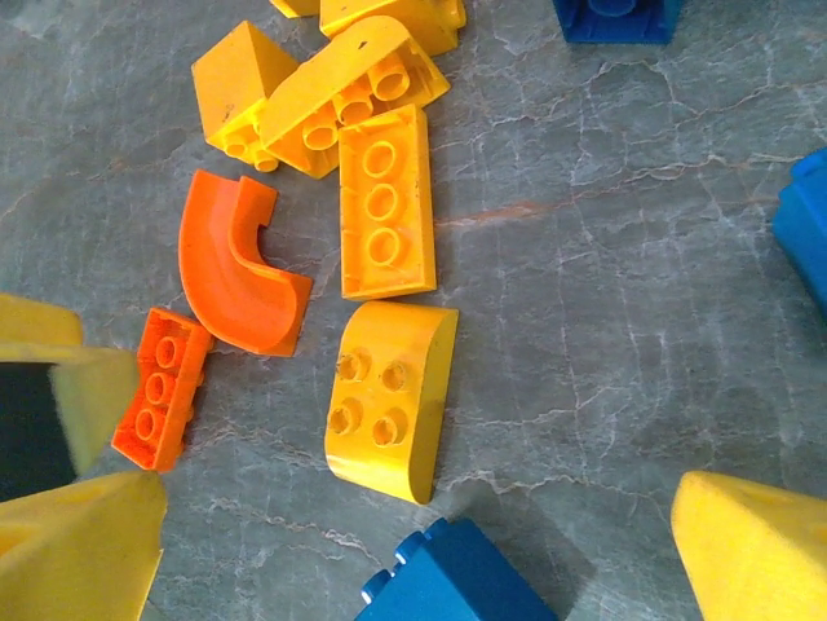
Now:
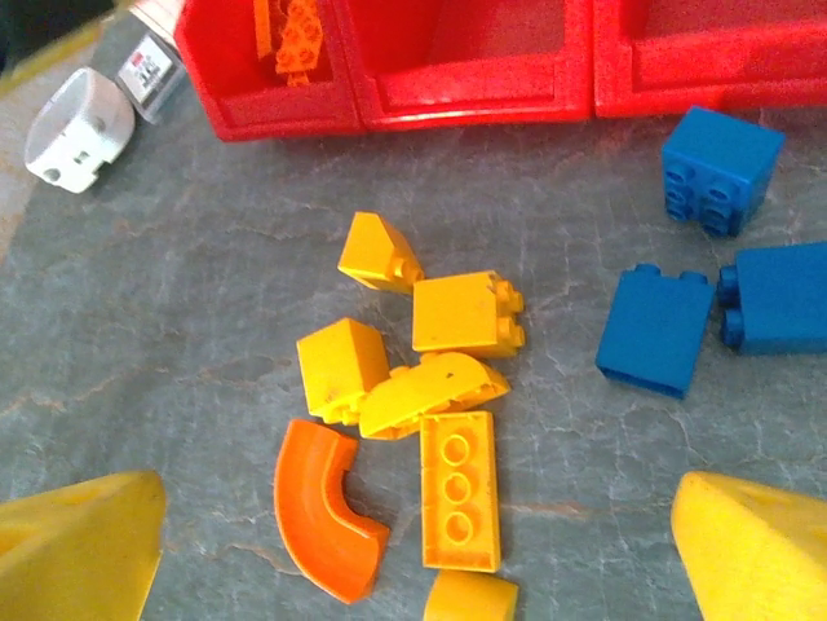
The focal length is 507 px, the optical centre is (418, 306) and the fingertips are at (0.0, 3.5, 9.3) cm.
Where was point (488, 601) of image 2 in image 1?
[417, 325]
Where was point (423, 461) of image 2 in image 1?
[341, 180]
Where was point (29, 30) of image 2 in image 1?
out of view
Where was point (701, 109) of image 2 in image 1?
out of view
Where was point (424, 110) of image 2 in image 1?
out of view
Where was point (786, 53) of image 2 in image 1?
out of view
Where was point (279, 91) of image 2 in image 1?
out of view
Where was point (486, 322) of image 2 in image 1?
out of view
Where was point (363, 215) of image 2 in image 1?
out of view
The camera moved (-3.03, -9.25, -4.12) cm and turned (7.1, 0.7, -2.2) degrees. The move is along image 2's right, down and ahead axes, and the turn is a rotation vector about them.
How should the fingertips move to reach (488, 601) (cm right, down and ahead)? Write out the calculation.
In image 1: (417, 325)
Lens distortion: small
Without the rotation = (417, 325) rotated by (-7.1, -0.7, 2.2) degrees = (409, 388)
Shift in y = 388 - 601 = -213 px
Pixels from centre = 388 - 306 = 82 px
Depth = (focal length * move down - pixels from centre * move ahead) / shift = (507 * (-9.25) - 82 * (-4.12)) / (-213) = (-4689.75 - (-337.84)) / (-213) = -4351.91 / (-213) = 20.4 cm
Right of the camera = (x - centre x) * depth / focal length = (488 - 418) * 20.4 / 507 = 2.8 cm
Down from the camera = (y - centre y) * depth / focal length = (601 - 306) * 20.4 / 507 = 11.9 cm
Offset = (right, down, depth) - fingertips = (2.8, 11.9, 20.4) - (0.0, 3.5, 9.3) = (2.8, 8.4, 11.1) cm
Is that point where the fingertips would close? no
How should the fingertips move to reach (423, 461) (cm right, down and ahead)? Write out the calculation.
In image 1: (341, 180)
Lens distortion: small
Without the rotation = (341, 180) rotated by (-7.1, -0.7, 2.2) degrees = (340, 242)
Shift in y = 242 - 461 = -219 px
Pixels from centre = 242 - 306 = -64 px
Depth = (focal length * move down - pixels from centre * move ahead) / shift = (507 * (-9.25) - (-64) * (-4.12)) / (-219) = (-4689.75 - 263.68) / (-219) = -4953.43 / (-219) = 22.6 cm
Right of the camera = (x - centre x) * depth / focal length = (423 - 418) * 22.6 / 507 = 0.2 cm
Down from the camera = (y - centre y) * depth / focal length = (461 - 306) * 22.6 / 507 = 6.9 cm
Offset = (right, down, depth) - fingertips = (0.2, 6.9, 22.6) - (0.0, 3.5, 9.3) = (0.2, 3.4, 13.3) cm
Is that point where the fingertips would close? no
